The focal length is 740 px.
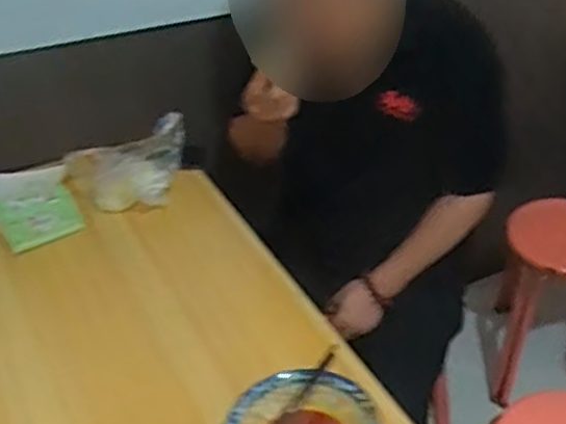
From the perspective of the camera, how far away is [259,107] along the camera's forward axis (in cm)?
116.0

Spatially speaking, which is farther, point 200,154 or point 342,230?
point 342,230

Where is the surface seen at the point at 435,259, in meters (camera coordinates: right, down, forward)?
(0.277, 0.086, 1.325)

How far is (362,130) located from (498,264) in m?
0.893

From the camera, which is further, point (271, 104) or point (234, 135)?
point (234, 135)

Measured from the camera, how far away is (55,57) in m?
1.370

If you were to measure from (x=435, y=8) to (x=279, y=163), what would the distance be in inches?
16.44

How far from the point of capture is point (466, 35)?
1.234 metres

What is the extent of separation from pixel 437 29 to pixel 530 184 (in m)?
0.971

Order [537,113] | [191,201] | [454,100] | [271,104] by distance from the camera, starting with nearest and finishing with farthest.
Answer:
[271,104], [454,100], [191,201], [537,113]

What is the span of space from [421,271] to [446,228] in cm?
9.5

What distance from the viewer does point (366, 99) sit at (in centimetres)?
130.4

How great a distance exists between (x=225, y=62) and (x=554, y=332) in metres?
1.187

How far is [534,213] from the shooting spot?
5.491ft

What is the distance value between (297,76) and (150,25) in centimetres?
36.4

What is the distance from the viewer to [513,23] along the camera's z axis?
1.784 m

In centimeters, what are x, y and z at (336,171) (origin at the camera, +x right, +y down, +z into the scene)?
(10.5, -7.8, 144.8)

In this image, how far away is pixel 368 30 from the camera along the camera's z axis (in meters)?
1.199

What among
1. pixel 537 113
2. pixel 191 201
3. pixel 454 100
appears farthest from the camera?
pixel 537 113

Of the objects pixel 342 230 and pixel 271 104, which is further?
pixel 342 230

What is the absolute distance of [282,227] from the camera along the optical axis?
1.571m

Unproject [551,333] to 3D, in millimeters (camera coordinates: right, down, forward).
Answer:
(754, 340, 2010)

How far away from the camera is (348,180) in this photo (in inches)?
58.11
